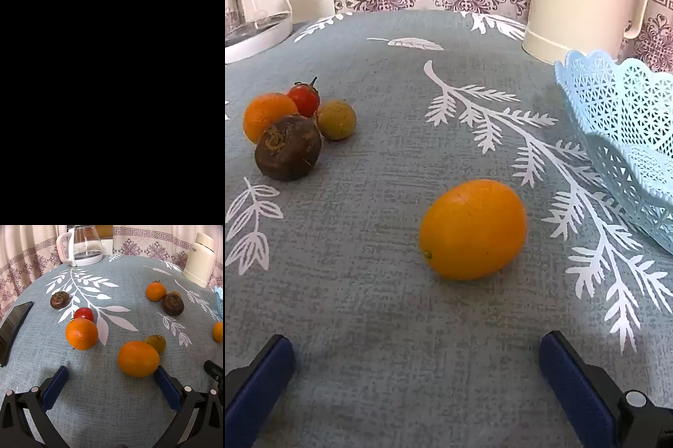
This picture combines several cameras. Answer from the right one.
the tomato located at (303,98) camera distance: 191 mm
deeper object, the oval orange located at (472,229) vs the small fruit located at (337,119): the small fruit
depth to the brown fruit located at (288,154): 151 mm
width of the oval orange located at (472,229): 44 mm
